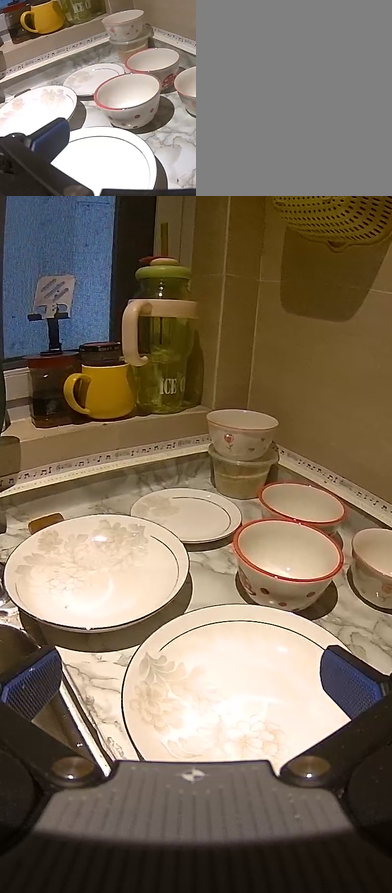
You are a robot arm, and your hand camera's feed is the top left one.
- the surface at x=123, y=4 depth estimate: 27.4 in
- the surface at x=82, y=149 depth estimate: 15.9 in
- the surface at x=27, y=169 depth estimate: 2.9 in
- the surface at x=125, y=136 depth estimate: 15.0 in
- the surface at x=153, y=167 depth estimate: 12.3 in
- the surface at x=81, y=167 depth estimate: 15.0 in
